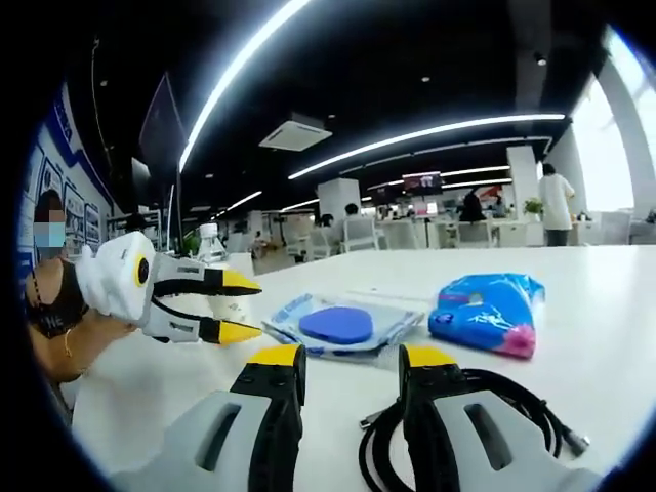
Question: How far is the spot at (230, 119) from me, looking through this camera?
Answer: 252.2 cm

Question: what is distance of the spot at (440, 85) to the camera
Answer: 217.8 cm

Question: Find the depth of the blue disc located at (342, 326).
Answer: 26.4 cm

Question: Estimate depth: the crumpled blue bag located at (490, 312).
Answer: 19.1 cm

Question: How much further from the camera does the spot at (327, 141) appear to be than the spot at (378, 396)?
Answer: 373.2 cm

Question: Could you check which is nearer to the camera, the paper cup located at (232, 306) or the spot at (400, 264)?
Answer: the paper cup located at (232, 306)

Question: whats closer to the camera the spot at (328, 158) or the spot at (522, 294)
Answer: the spot at (522, 294)

